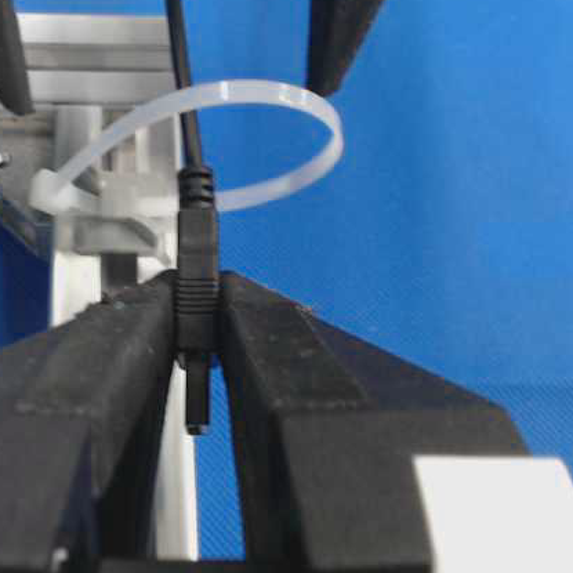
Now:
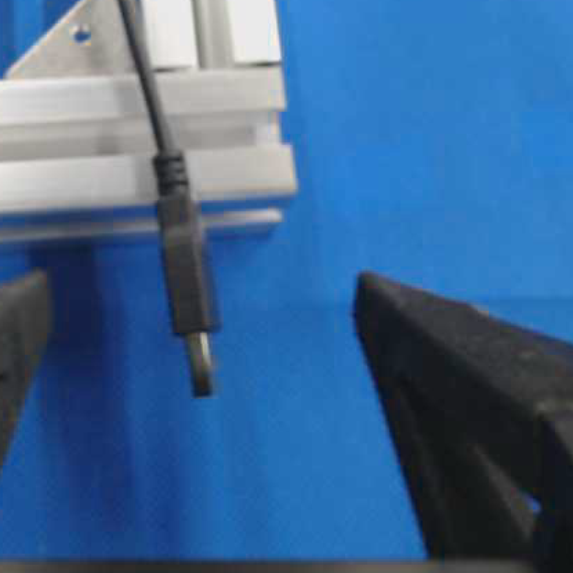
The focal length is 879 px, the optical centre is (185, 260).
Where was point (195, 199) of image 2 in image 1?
moved
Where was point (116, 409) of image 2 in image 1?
out of view
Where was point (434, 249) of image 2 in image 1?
out of view
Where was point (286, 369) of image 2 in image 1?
out of view
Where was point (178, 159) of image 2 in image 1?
moved
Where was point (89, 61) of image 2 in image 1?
out of view
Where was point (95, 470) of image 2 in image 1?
out of view
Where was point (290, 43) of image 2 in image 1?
out of view
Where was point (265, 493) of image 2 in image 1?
out of view
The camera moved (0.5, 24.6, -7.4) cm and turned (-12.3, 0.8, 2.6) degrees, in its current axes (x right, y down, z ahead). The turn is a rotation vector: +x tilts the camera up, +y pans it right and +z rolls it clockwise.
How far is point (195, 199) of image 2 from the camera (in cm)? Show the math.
Match in image 1: it moved, so can't triangulate
Depth ≈ 17.6 cm
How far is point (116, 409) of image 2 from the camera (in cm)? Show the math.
Match in image 1: out of view, so can't triangulate
Depth ≈ 18.4 cm
